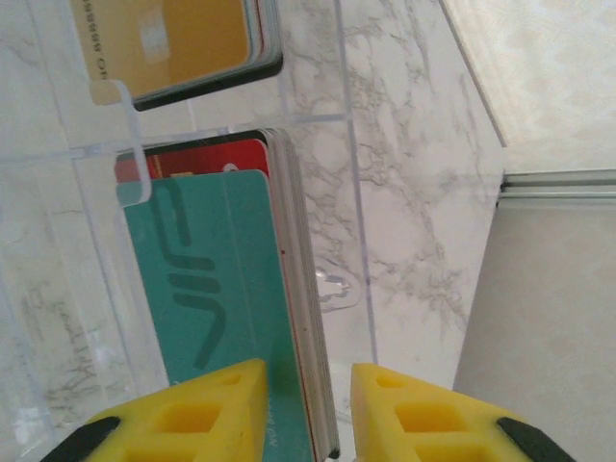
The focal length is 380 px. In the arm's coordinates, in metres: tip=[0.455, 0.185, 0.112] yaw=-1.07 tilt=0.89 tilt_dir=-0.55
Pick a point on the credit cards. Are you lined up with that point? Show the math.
Credit cards: at (212, 289)
Going straight down, the gripper lands at: (310, 380)
Offset right in the picture ≈ -0.018 m
Offset up in the picture ≈ 0.023 m
Picture right, in the arm's axes = (cos(yaw), sin(yaw)) = (cos(-1.07), sin(-1.07)) = (0.480, -0.877)
Picture up, in the arm's axes = (-sin(yaw), cos(yaw)) = (0.877, 0.480)
Move = offset right × picture right + offset up × picture up = -0.018 × (0.480, -0.877) + 0.023 × (0.877, 0.480) = (0.012, 0.027) m
Target = tip + move = (0.455, 0.185) + (0.012, 0.027) = (0.467, 0.212) m
Distance to move = √(0.012² + 0.027²) = 0.030 m
Lined up (within 0.02 m)? 0.030 ≥ 0.02, so no
